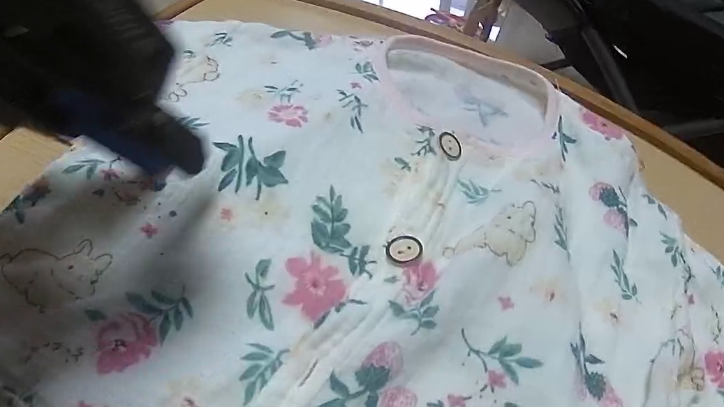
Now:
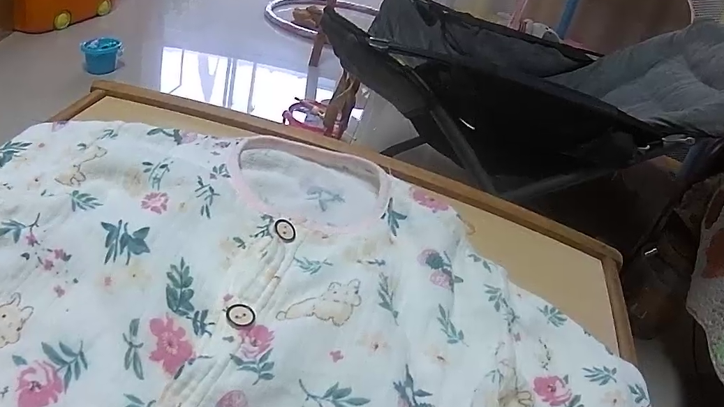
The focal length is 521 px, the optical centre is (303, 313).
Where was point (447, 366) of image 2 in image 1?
[620, 328]
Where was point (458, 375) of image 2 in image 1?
[631, 341]
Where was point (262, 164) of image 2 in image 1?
[414, 66]
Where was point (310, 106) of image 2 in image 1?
[447, 18]
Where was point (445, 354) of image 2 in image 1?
[619, 313]
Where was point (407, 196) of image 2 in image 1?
[576, 117]
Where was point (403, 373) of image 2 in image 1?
[577, 332]
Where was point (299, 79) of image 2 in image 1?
out of view
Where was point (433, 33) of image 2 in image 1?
out of view
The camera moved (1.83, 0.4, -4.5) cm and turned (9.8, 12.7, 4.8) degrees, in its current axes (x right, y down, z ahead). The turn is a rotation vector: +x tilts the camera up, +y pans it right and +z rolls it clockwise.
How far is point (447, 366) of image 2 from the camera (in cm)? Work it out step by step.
In image 1: (620, 328)
Lens distortion: too large to triangulate
Depth ≈ 26.6 cm
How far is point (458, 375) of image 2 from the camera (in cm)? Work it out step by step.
In image 1: (631, 341)
Lens distortion: too large to triangulate
Depth ≈ 26.1 cm
